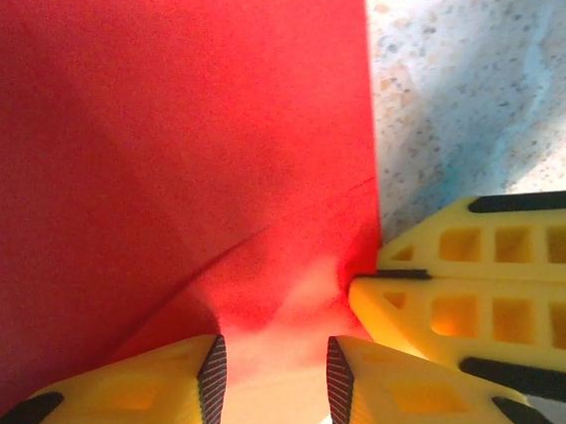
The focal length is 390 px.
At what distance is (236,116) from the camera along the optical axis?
2.86 inches

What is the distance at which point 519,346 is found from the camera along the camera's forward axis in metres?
0.084

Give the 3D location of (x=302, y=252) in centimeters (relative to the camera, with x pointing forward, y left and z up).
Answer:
(9.7, -0.5, -1.0)

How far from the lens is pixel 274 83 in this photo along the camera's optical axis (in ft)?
0.245

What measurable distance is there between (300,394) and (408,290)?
5.2cm

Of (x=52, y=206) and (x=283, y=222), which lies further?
(x=283, y=222)

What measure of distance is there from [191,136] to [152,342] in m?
0.044

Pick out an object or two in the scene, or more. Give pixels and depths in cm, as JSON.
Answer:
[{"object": "paper", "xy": [151, 123], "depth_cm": 6.3}]

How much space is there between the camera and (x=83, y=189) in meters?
0.061

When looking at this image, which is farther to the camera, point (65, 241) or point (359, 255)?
point (359, 255)

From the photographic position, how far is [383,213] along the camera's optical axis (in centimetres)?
11.5

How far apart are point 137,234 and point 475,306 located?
7.8cm

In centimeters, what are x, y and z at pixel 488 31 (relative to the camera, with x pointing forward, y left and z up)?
(10.9, -5.7, 5.0)

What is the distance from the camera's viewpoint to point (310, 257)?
99 mm

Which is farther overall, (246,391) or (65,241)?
(246,391)

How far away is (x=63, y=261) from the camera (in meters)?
0.064

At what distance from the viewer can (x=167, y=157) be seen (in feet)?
0.221

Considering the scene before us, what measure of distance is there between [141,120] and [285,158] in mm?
32
